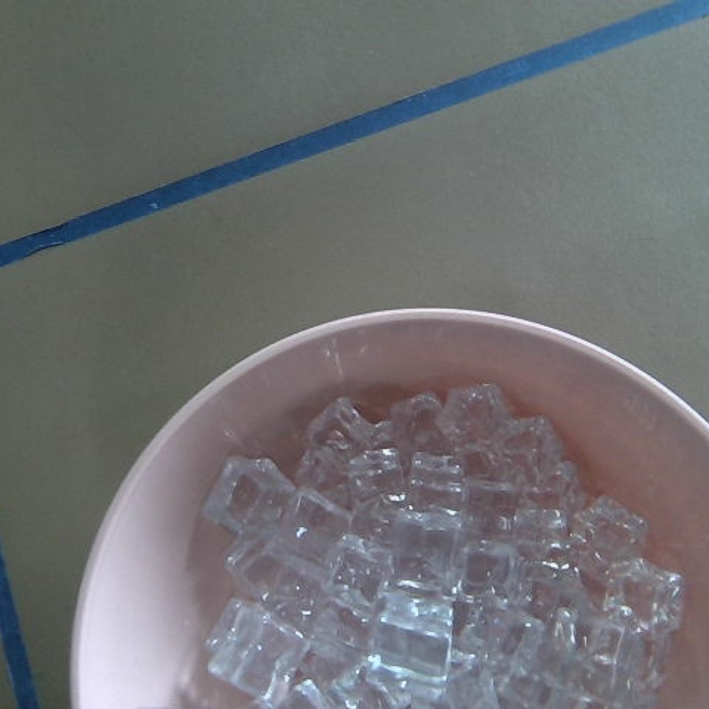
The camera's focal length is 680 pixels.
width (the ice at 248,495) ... 2.6 cm.
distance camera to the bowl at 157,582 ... 23.0 cm.
